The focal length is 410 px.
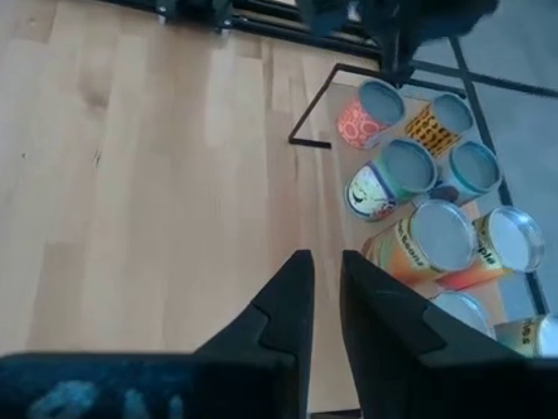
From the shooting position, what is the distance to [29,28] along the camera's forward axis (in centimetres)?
59.1

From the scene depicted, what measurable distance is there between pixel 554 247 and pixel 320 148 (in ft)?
6.26

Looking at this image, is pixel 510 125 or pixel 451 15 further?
pixel 510 125

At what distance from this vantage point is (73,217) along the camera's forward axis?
0.51m

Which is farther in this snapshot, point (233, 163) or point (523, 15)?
point (523, 15)

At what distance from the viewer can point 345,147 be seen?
49.9 centimetres

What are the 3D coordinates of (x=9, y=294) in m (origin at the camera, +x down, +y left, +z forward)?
(0.096, 0.305, 0.454)

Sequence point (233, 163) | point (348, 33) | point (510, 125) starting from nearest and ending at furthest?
1. point (233, 163)
2. point (348, 33)
3. point (510, 125)

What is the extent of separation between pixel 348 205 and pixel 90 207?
33.0cm

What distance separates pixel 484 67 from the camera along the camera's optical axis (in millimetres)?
2542

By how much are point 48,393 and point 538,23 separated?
3858mm

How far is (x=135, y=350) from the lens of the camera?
0.47 m

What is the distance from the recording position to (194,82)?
0.65 meters

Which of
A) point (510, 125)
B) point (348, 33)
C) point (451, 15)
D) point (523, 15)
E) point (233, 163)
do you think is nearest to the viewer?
point (451, 15)

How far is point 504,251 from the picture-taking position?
38.8 cm

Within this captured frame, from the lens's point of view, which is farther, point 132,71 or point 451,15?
point 132,71

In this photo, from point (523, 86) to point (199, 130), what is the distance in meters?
2.73

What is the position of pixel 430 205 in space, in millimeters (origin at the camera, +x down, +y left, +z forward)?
(-4, -141, 376)

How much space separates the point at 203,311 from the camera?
1.694 feet

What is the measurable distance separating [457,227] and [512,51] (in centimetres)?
297.3

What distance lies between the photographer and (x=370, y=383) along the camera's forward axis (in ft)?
0.26

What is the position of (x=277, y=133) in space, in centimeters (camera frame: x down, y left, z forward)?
(-12.6, 0.2, 66.2)

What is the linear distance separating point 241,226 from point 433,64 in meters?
2.25
